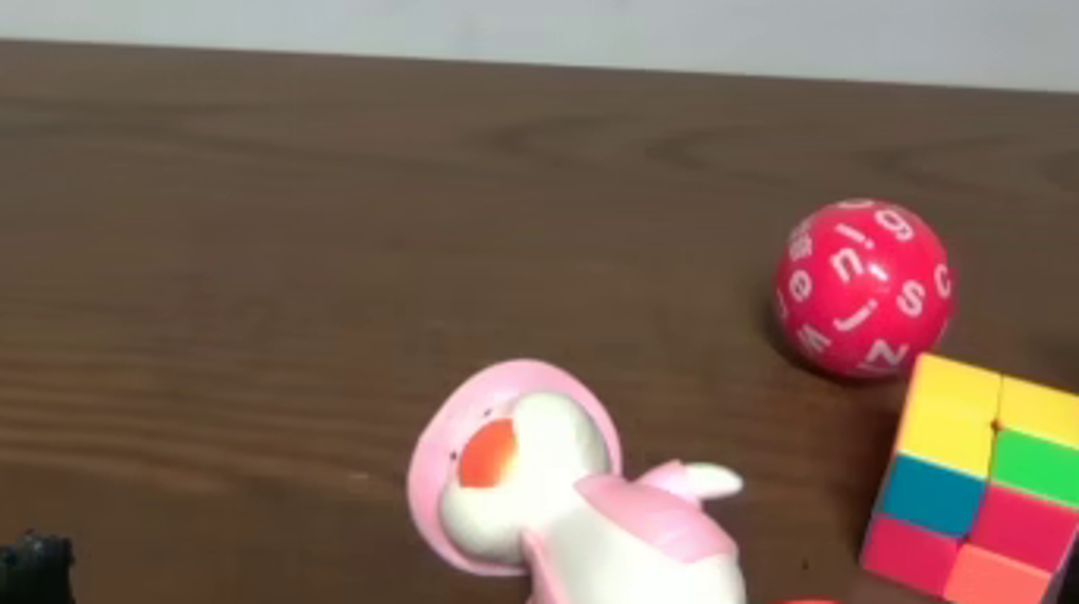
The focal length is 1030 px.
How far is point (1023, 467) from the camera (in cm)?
27.4
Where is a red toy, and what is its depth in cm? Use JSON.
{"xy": [863, 278], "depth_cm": 34.5}
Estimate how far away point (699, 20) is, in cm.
59.1
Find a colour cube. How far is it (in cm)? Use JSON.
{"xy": [973, 526], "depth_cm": 27.8}
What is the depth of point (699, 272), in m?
0.44
